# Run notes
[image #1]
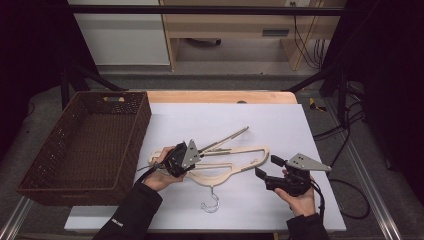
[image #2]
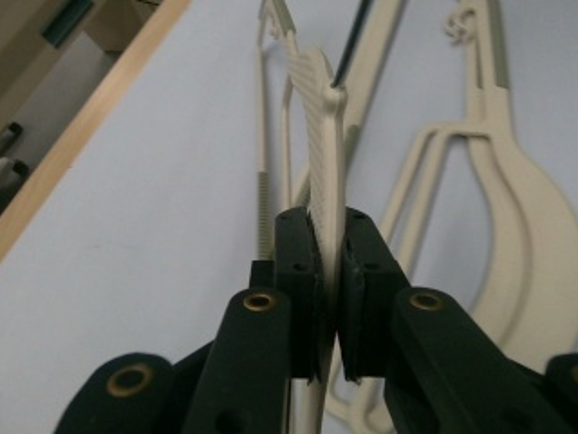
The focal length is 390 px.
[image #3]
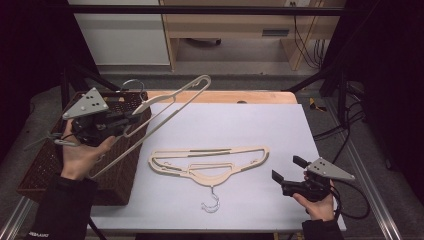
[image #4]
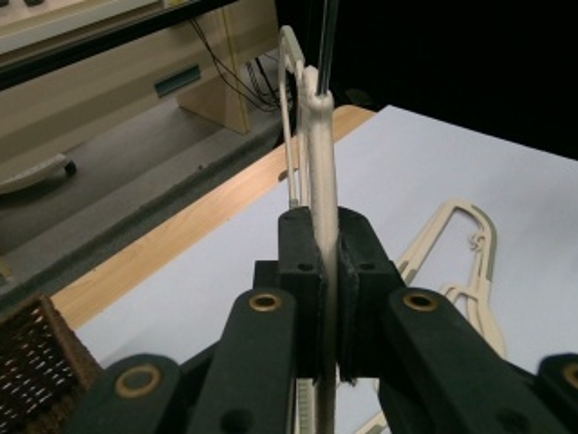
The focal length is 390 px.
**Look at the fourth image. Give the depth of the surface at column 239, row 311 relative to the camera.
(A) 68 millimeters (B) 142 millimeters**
(A) 68 millimeters

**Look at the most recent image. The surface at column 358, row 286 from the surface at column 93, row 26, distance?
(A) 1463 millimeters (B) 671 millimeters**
(A) 1463 millimeters

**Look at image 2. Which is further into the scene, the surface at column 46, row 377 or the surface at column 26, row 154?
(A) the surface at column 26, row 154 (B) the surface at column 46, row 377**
(A) the surface at column 26, row 154

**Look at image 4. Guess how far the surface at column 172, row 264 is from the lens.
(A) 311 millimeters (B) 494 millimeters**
(B) 494 millimeters

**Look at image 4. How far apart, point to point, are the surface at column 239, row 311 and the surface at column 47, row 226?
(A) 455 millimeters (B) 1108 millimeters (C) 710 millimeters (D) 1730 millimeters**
(D) 1730 millimeters

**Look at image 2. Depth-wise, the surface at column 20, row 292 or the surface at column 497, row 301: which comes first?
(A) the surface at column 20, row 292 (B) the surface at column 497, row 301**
(B) the surface at column 497, row 301

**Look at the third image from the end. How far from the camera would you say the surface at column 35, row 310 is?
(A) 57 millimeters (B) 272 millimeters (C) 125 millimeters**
(B) 272 millimeters

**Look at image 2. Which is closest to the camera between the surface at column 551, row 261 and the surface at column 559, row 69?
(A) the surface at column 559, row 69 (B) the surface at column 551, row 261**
(B) the surface at column 551, row 261

